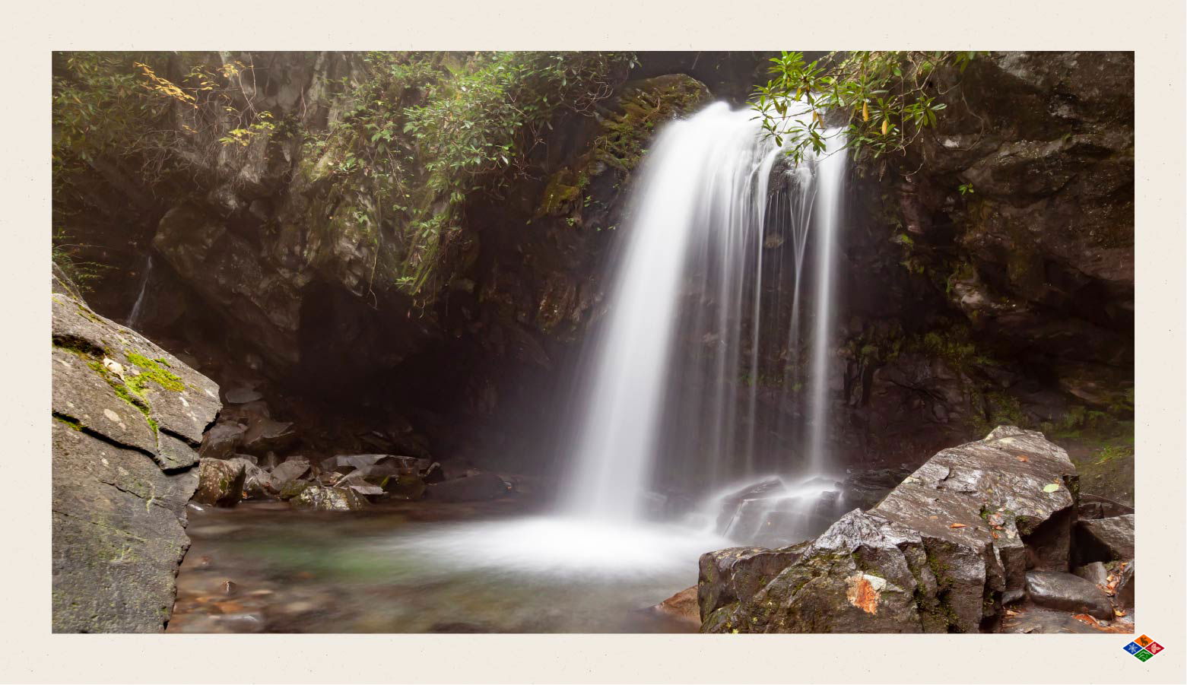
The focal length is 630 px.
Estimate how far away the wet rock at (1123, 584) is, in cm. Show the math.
Edge pixels: (1128, 562), (1128, 608)
Actual size ≈ 24.5 cm
Apparent size = 608 - 562 = 46 px
Depth = focal length * actual size / apparent size = 630 * 24.5 / 46 = 335.5 cm
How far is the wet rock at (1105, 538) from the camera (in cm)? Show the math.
Edge pixels: (1075, 538), (1134, 538)
Actual size ≈ 36.8 cm
Apparent size = 1134 - 1075 = 59 px
Depth = focal length * actual size / apparent size = 630 * 36.8 / 59 = 392.9 cm
